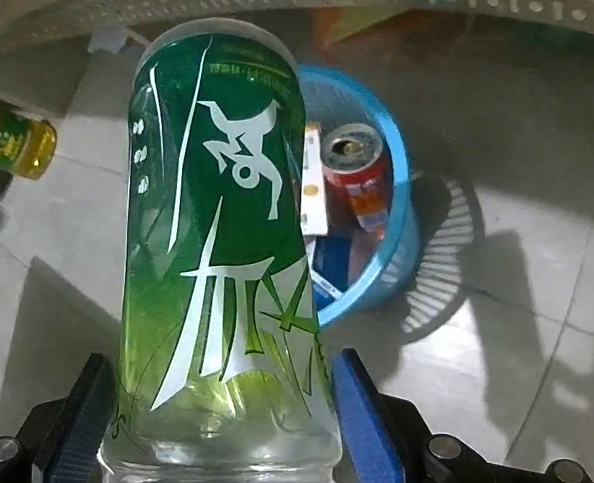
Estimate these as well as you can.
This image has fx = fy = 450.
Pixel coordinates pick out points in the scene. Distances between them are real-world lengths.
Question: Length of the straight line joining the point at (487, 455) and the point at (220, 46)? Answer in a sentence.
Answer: It comes to 472 mm.

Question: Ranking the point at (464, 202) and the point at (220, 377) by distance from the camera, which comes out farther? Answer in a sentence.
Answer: I'd go with the point at (464, 202).

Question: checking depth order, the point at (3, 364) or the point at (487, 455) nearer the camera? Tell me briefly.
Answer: the point at (487, 455)

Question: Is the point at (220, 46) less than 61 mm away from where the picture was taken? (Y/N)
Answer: N

